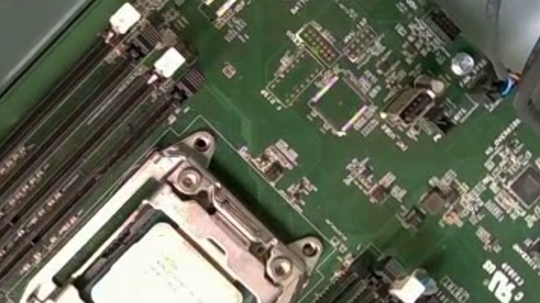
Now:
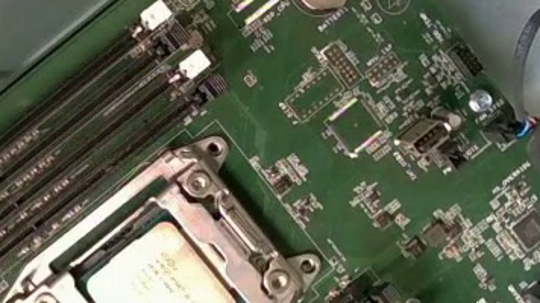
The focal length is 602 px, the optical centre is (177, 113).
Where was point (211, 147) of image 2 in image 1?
[198, 143]
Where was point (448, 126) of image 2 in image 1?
[431, 93]
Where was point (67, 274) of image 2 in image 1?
[70, 286]
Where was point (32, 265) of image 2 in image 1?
[36, 281]
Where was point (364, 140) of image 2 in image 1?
[350, 117]
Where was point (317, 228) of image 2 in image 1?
[314, 210]
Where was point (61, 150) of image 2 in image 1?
[49, 164]
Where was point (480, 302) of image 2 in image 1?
[486, 264]
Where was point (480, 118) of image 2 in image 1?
[464, 81]
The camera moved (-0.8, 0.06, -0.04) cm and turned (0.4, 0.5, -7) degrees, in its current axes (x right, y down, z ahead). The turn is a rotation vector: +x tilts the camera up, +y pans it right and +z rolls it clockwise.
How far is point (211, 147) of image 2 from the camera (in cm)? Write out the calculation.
Match in image 1: (198, 143)
Lens distortion: small
With the camera's turn undone = (198, 143) rotated by (-0.4, -0.5, 7) degrees = (189, 149)
Disparity in x = 189 - 211 = -22 px
Pixels from centre = 189 - 177 = 12 px
Depth = (focal length * move right - pixels from centre * move ahead) / disparity = (602 * (-0.8) - 12 * (-0.04)) / (-22) = (-481.6 - (-0.48)) / (-22) = -481.12 / (-22) = 21.9 cm
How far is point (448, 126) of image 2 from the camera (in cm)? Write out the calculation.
Match in image 1: (431, 93)
Lens distortion: small
With the camera's turn undone = (431, 93) rotated by (-0.4, -0.5, 7) degrees = (425, 128)
Disparity in x = 425 - 448 = -23 px
Pixels from centre = 425 - 177 = 248 px
Depth = (focal length * move right - pixels from centre * move ahead) / disparity = (602 * (-0.8) - 248 * (-0.04)) / (-23) = (-481.6 - (-9.92)) / (-23) = -471.68 / (-23) = 20.5 cm
